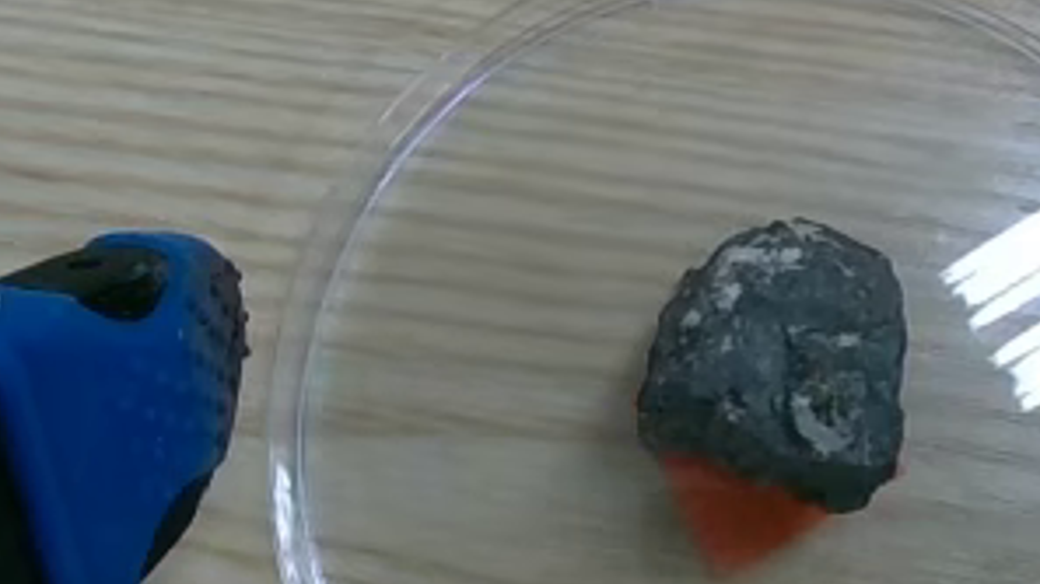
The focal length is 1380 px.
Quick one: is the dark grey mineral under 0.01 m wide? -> no
